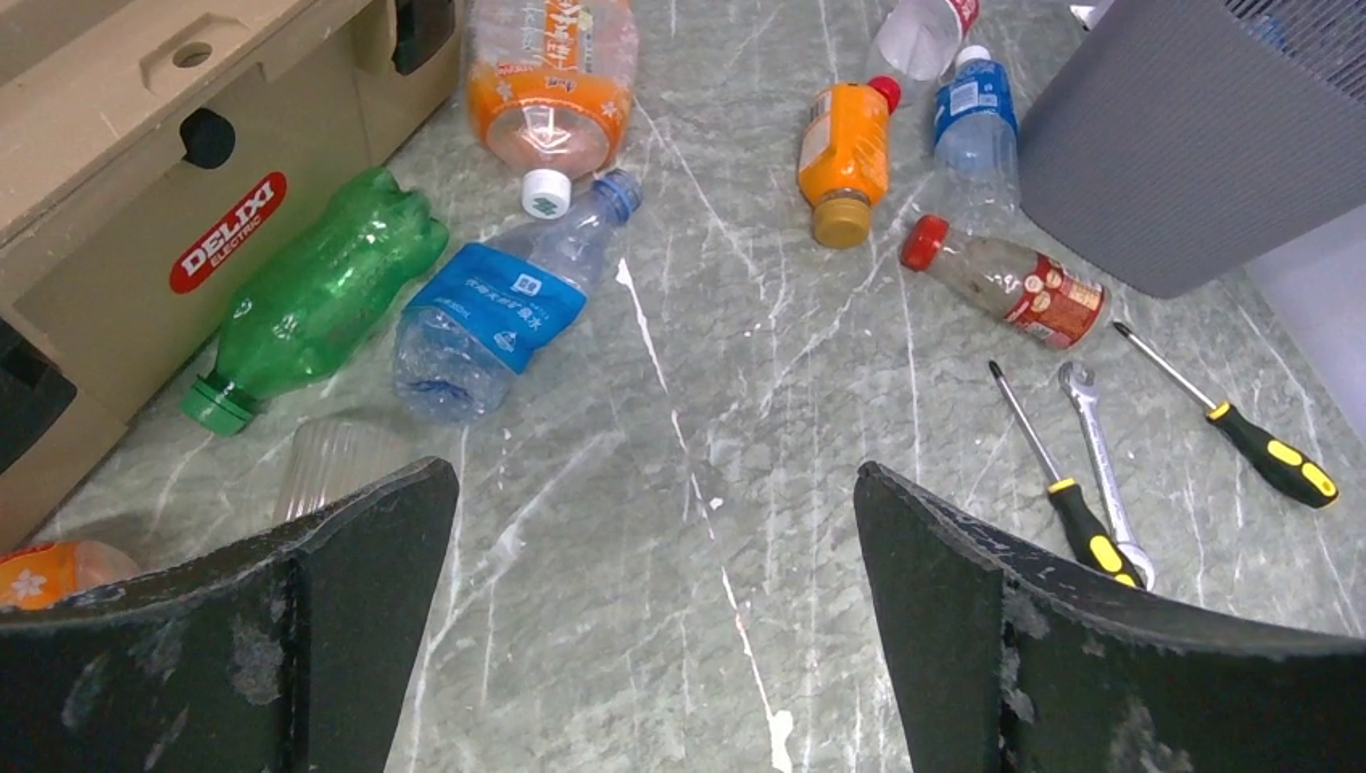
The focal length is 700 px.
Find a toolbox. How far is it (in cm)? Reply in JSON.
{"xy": [158, 92], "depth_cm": 23.0}
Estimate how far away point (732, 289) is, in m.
0.484
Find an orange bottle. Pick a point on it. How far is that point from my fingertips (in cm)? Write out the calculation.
Where the fingertips would meet: pixel (652, 472), depth ≈ 14.9 cm
Orange bottle: pixel (841, 168), depth ≈ 49.6 cm
Forward = object depth − fingertip depth = 49.6 − 14.9 = 34.7 cm
Right of the fingertips ≈ 12.1 cm
Down from the fingertips ≈ -17.7 cm
Total distance = √(forward² + right² + down²) = √(34.7² + 12.1² + (-17.7)²) = 40.8 cm
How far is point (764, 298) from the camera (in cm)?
48.8
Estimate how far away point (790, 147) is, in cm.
55.7
